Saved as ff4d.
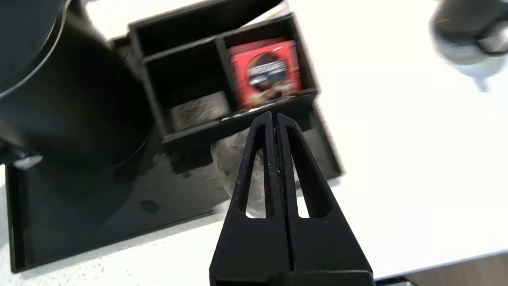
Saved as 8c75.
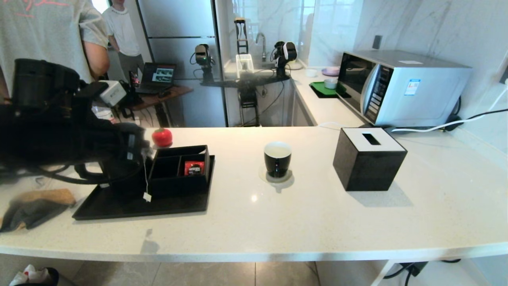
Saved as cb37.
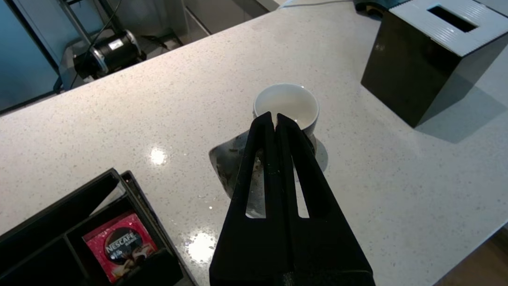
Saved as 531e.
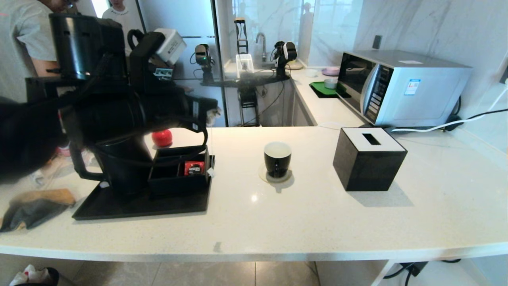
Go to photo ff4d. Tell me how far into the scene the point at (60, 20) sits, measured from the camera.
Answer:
Looks like 19.5 centimetres.
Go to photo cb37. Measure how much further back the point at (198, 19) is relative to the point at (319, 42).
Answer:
64.1 centimetres farther.
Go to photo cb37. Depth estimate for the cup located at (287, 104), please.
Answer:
I'd say 43.3 centimetres.
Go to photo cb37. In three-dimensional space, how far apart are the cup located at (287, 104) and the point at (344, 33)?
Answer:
About 33.2 centimetres apart.
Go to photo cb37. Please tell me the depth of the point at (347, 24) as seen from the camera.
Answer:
68.0 centimetres or so.
